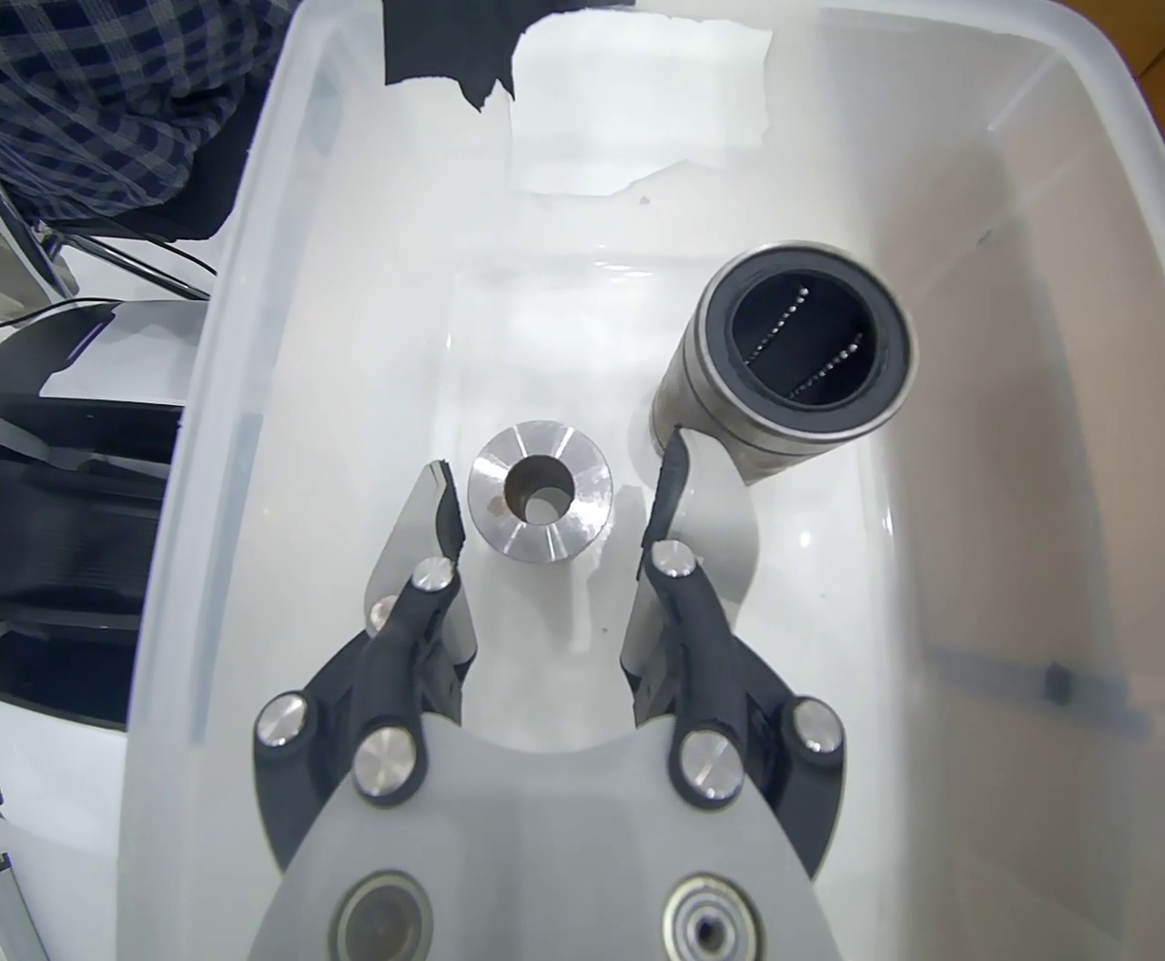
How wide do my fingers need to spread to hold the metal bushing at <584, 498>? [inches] 1.5
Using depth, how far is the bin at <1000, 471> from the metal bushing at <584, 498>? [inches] 4.6
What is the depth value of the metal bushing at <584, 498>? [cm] 11.1
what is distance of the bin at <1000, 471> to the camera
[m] 0.112
